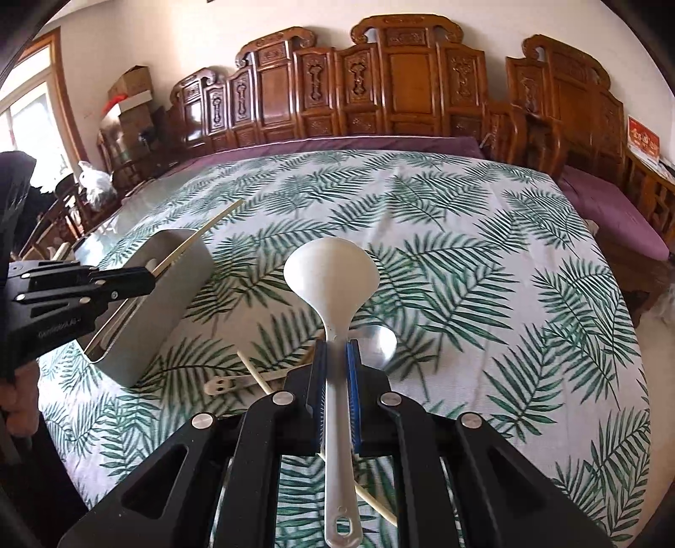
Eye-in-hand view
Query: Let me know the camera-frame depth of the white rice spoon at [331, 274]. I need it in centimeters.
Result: 13.2 centimeters
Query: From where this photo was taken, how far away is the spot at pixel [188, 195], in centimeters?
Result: 55.9 centimeters
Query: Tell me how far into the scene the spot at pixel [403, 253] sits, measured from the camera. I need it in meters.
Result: 0.282 meters
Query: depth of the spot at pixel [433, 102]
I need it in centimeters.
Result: 87.4 centimeters
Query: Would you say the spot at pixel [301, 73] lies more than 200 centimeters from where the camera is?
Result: nope
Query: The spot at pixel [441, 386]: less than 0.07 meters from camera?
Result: nope
